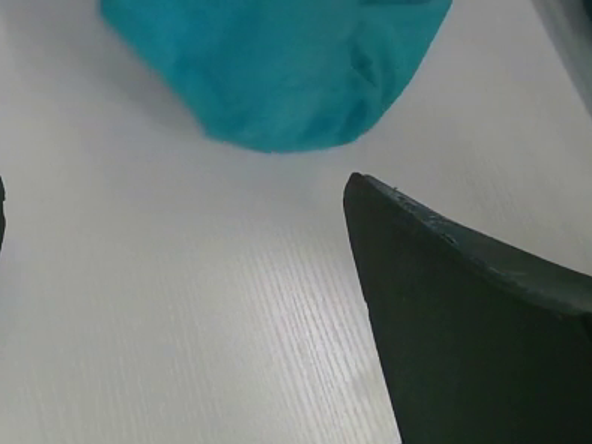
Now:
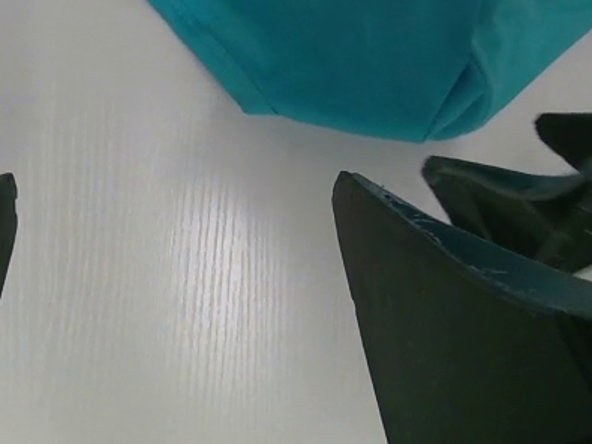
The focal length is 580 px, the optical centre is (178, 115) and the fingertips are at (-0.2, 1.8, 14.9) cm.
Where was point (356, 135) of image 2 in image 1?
[290, 151]
